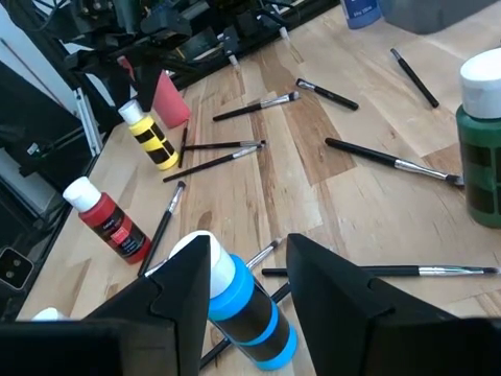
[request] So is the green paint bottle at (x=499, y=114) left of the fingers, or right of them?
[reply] Right
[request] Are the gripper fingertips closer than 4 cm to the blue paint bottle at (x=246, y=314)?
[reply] No
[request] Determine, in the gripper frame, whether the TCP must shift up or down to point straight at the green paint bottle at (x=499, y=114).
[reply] Up
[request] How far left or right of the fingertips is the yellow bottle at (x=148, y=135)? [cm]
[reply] Left 11 cm
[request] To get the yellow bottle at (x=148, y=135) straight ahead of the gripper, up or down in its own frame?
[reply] Down
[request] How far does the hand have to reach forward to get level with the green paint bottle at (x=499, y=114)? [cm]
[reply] ~6 cm
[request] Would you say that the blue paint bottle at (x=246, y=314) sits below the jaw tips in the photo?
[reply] Yes
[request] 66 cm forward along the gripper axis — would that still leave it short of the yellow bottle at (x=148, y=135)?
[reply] No
